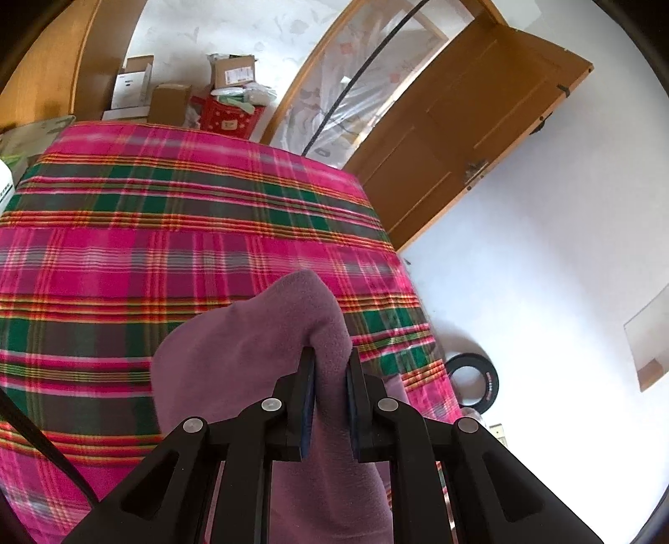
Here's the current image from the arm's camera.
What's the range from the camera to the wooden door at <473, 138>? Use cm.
Roughly 105.2 cm
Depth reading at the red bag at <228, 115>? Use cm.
Roughly 91.5 cm
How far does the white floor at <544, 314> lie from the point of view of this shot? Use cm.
Roughly 103.7 cm
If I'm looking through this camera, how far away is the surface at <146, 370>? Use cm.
Roughly 19.5 cm
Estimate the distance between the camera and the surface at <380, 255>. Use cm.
Roughly 51.6 cm
